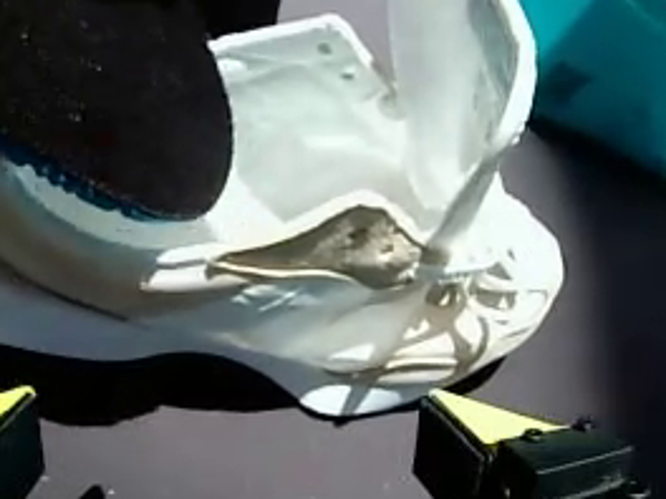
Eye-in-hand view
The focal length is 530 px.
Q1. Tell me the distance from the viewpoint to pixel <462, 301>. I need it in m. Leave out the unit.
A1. 0.207

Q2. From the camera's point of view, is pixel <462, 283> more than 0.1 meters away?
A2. Yes

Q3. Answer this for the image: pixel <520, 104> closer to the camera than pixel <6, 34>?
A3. No

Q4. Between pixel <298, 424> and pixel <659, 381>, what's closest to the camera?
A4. pixel <298, 424>

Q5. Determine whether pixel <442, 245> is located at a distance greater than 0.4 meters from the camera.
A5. No

